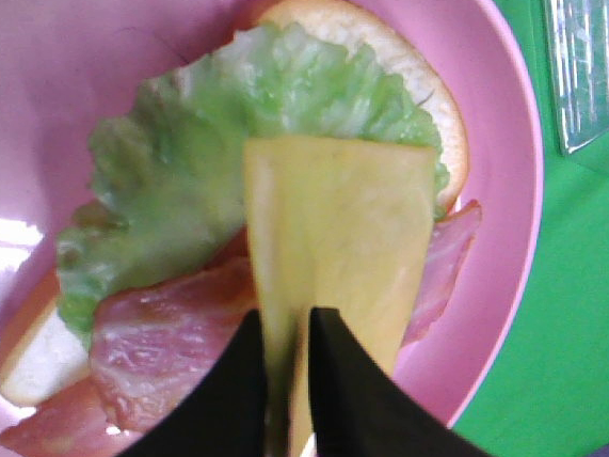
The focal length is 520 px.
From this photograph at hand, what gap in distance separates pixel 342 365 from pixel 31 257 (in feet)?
0.294

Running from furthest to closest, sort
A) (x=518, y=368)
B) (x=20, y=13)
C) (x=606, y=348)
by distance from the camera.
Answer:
(x=606, y=348), (x=518, y=368), (x=20, y=13)

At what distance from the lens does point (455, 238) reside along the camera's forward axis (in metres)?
0.173

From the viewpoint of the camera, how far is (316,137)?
0.437 ft

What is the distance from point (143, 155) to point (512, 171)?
123mm

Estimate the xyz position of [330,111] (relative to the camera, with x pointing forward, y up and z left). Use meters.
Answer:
(0.136, 0.030, -0.007)

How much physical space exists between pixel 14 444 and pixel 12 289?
0.131 ft

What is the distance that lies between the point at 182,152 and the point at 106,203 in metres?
0.021

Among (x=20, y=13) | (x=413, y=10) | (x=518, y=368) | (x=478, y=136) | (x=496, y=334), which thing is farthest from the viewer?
(x=518, y=368)

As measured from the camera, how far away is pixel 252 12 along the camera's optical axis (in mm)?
129

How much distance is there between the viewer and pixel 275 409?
105 mm

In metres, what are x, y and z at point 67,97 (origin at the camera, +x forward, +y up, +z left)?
(0.125, 0.032, 0.057)

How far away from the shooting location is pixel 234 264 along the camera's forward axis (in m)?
0.133

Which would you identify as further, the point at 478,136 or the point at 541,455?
the point at 541,455

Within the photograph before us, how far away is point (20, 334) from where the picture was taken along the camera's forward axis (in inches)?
5.06

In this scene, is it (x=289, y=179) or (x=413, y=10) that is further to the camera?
(x=413, y=10)

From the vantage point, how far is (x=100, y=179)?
120mm

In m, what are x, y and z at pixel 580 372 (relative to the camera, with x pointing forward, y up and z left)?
(0.303, -0.079, -0.153)

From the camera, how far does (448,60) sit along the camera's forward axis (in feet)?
0.520

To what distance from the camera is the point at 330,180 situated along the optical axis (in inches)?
5.16

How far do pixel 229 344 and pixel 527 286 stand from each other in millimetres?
194

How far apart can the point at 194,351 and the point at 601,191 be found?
0.691ft

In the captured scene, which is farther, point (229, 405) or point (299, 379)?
point (299, 379)
